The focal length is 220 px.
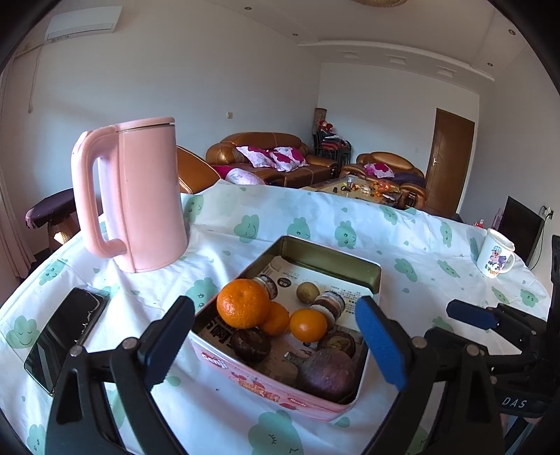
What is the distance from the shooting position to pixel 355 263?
0.274m

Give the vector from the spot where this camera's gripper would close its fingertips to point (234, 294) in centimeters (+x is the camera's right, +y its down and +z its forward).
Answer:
(-3.4, 1.2, 4.6)

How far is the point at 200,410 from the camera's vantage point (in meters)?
0.125

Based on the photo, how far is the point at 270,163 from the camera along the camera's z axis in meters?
2.403

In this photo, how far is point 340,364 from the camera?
0.134 meters

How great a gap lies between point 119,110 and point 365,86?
4.269 metres

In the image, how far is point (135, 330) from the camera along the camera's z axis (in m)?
0.176

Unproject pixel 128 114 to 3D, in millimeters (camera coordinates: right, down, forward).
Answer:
(-1421, -1224, 1467)

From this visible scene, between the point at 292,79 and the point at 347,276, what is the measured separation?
4055 mm

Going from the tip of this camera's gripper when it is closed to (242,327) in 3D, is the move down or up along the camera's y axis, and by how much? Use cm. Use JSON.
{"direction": "down", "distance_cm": 4.1}

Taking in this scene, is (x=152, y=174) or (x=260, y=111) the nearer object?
(x=152, y=174)

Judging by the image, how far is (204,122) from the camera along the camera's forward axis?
7.338 ft

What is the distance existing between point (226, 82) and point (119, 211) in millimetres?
2841

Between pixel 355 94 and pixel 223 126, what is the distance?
2.937 metres

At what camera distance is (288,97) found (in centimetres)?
319.0

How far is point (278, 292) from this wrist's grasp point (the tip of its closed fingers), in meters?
0.139

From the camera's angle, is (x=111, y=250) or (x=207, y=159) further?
(x=207, y=159)

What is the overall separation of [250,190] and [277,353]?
31.6 cm

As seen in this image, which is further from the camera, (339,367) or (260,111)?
(260,111)

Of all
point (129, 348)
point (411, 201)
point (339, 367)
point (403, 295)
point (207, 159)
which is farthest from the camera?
point (411, 201)

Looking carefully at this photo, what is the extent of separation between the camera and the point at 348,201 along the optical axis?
0.421m

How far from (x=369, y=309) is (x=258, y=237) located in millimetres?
301

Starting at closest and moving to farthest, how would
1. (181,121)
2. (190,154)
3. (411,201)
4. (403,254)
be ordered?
(403,254)
(190,154)
(181,121)
(411,201)

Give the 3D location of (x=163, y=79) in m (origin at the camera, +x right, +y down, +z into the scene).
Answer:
(-1.169, -1.683, 1.558)

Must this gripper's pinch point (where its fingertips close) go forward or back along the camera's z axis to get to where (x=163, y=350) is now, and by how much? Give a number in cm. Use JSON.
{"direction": "back", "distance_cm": 6.2}

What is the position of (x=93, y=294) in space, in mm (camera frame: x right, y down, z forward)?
(-239, 73, 202)

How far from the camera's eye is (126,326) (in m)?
0.180
